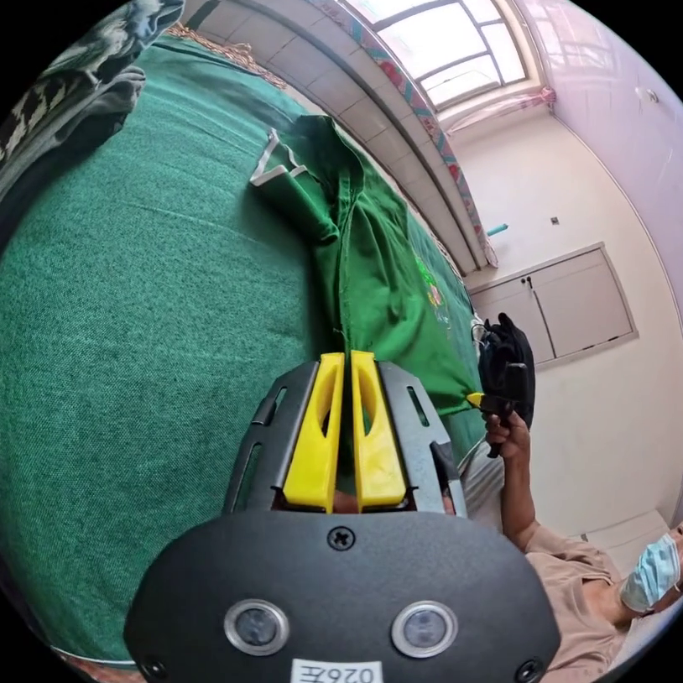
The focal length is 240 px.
Question: Which is closest to the camera between the spot at pixel [447, 163] and the spot at pixel [311, 216]?
Answer: The spot at pixel [311, 216]

Question: Which is closest to the camera between the spot at pixel [188, 513] and the spot at pixel [171, 286]?
Answer: The spot at pixel [188, 513]

Question: Which is closest to the camera between the spot at pixel [431, 458] and the spot at pixel [453, 196]?
Answer: The spot at pixel [431, 458]

Question: Tell me the distance between the spot at pixel [501, 327] and the spot at pixel [431, 458]. A rough figure will do.
Answer: 44 in

Question: Distance of the spot at pixel [501, 327] from camera < 20 in?
Answer: No

Question: Report the point-to-point distance between the spot at pixel [447, 163] and the spot at pixel [453, 196]. A rough figure will do.
Answer: 13 in

